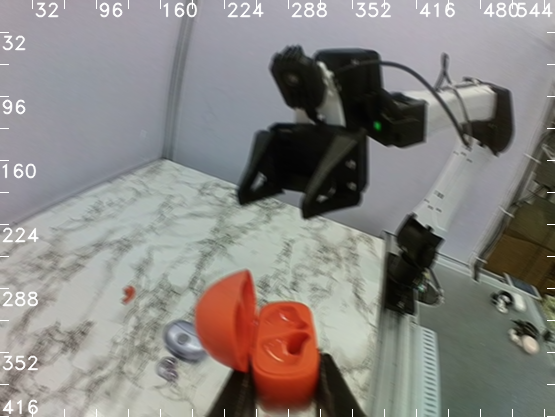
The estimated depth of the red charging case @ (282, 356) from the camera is 79 mm.
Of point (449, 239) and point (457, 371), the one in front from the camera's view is point (457, 371).
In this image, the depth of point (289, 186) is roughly 295 mm.
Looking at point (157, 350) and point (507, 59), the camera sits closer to point (157, 350).
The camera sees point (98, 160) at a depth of 650 mm.
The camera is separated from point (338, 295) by 515 mm.
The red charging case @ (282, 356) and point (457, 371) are 496 mm apart.
